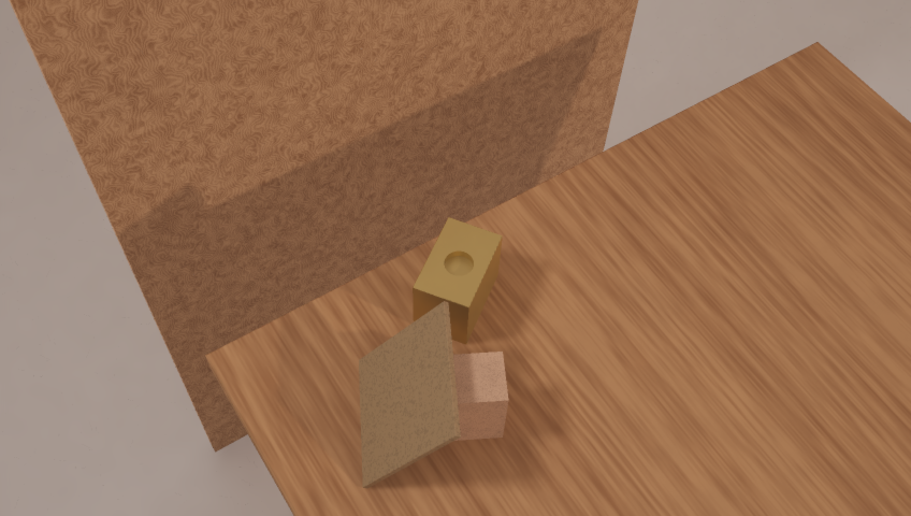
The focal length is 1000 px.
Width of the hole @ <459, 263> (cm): 3.0
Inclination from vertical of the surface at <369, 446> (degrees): 39
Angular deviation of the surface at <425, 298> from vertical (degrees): 1
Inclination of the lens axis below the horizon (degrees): 57
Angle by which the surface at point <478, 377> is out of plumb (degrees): 90
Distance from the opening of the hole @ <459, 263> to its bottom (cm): 0.9
